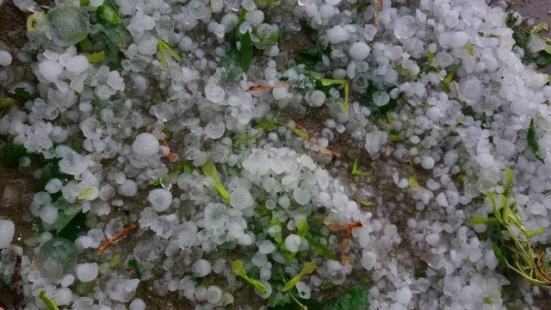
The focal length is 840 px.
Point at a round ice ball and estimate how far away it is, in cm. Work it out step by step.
Location: (57, 258)
Edge pixels: (42, 275), (71, 242)
Apparent span = √((71 - 42)² + (275 - 242)²) = 44 px
Physical span ≈ 2.7 cm
Depth = focal length · physical span / apparent span = 840 · 2.7 / 44 = 51.5 cm
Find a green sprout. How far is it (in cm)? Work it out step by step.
Location: (216, 180)
Edge pixels: (206, 162), (229, 202)
Apparent span = √((229 - 206)² + (202 - 162)²) = 46 px
Physical span ≈ 3.1 cm
Depth = focal length · physical span / apparent span = 840 · 3.1 / 46 = 56.6 cm
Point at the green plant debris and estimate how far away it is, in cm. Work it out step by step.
Location: (534, 142)
Edge pixels: (530, 120), (541, 163)
Apparent span = √((541 - 530)² + (163 - 120)²) = 44 px
Physical span ≈ 3.2 cm
Depth = focal length · physical span / apparent span = 840 · 3.2 / 44 = 61.1 cm
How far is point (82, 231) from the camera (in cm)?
53.0
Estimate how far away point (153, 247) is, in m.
0.54
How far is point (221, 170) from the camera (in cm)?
55.9
